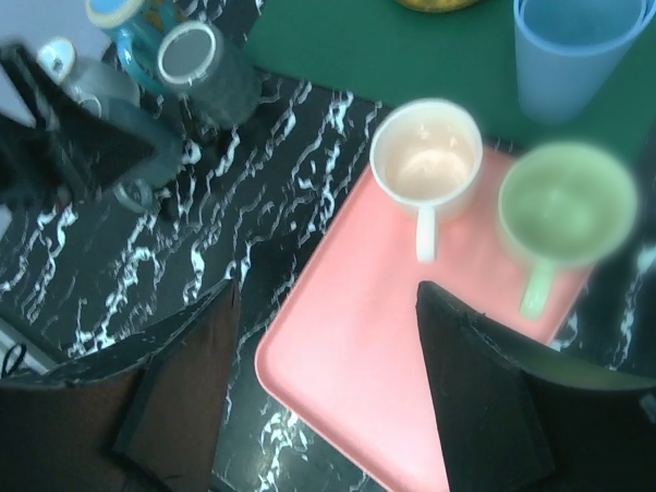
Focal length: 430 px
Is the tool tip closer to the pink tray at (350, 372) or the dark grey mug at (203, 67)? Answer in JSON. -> {"estimate": "pink tray"}
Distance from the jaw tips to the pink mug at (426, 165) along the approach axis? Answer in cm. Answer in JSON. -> {"estimate_cm": 24.3}
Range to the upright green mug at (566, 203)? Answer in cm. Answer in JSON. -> {"estimate_cm": 36.5}
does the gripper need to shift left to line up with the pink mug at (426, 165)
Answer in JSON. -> {"estimate": false}
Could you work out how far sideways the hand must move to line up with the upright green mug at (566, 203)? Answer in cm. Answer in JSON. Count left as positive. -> {"left_cm": -20.4}
